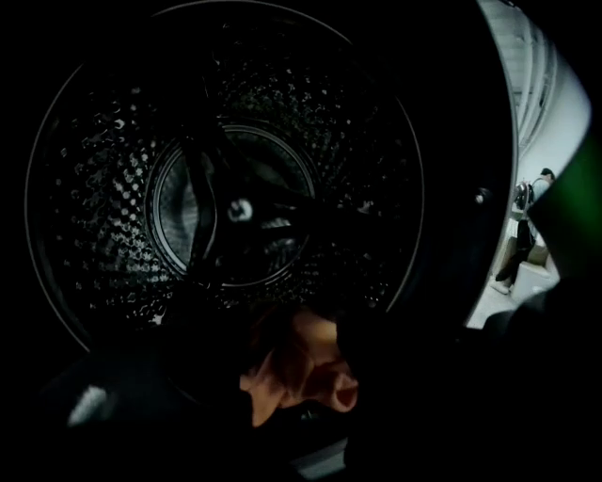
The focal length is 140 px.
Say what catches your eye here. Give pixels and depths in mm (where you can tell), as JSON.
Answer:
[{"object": "drum", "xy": [226, 206], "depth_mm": 372}, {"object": "orange garment", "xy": [298, 372]}]

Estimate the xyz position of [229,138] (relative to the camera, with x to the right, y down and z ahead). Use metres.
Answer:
(-0.182, -0.273, 0.315)

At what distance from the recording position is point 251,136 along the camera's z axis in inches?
13.47

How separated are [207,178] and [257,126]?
0.663 feet

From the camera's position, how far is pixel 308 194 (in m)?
0.445

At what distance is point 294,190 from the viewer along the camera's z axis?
425mm

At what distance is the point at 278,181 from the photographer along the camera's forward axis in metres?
0.398

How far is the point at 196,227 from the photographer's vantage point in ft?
1.107

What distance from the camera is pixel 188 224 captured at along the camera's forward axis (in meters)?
0.328

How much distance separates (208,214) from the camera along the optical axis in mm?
337

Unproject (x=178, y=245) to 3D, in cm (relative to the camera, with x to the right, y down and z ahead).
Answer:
(-33.7, 1.6, 33.3)

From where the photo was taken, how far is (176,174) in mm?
280
